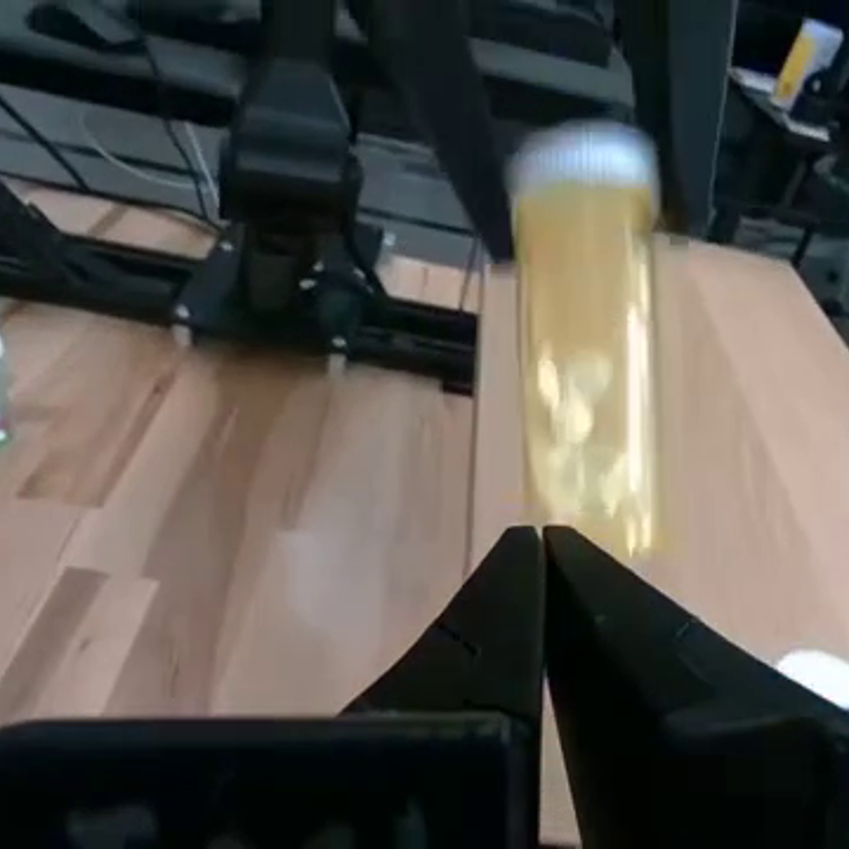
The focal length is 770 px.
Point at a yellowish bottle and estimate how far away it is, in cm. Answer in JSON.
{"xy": [586, 192], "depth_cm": 13.4}
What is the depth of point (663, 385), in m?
0.324
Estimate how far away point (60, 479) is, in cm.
40.1
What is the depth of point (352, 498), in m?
0.438
